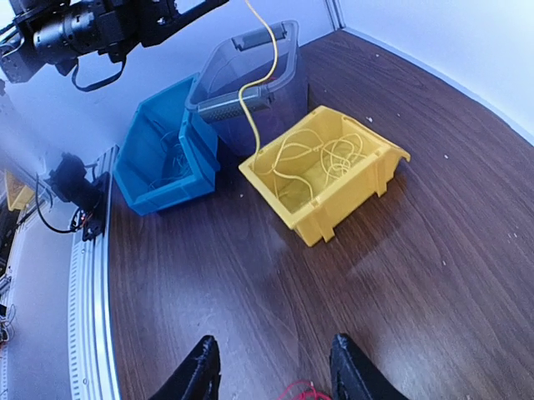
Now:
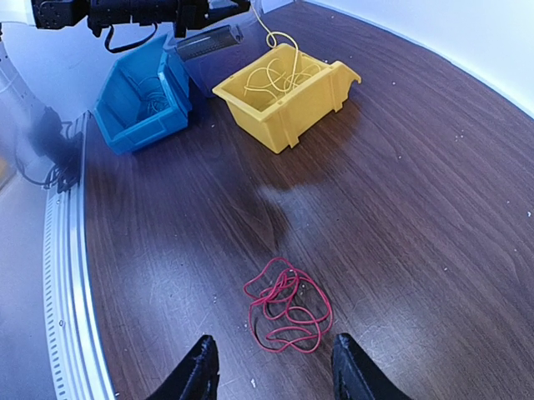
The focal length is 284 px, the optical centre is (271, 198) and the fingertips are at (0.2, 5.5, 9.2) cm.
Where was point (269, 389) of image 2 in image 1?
out of view
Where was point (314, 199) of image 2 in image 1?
[345, 308]
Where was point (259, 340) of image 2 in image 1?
out of view
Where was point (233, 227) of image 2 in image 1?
[256, 328]
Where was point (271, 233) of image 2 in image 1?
[296, 342]
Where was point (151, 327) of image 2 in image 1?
out of view
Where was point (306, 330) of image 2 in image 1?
out of view
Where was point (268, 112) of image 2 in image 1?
[300, 217]
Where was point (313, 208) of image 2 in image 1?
[342, 319]
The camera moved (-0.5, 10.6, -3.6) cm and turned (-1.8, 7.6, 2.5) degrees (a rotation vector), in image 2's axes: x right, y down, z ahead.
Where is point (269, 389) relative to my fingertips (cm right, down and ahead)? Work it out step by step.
Match in image 1: out of view, so can't triangulate
Depth by eye: about 23.0 cm
Right of the camera: about -0.1 cm
Down from the camera: about 18.4 cm
Offset = (right, down, depth) - fingertips = (-0.1, 18.4, 23.0) - (0.2, 5.5, 9.2) = (-0.3, 12.9, 13.8) cm
Between the fingers? no
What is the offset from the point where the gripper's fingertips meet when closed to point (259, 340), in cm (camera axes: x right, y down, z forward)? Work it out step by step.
Match in image 1: out of view, so can't triangulate
Depth by eye: about 26.0 cm
Right of the camera: about -1.2 cm
Down from the camera: about 14.3 cm
Offset = (right, down, depth) - fingertips = (-1.2, 14.3, 26.0) - (0.2, 5.5, 9.2) = (-1.4, 8.8, 16.8) cm
Between the fingers? no
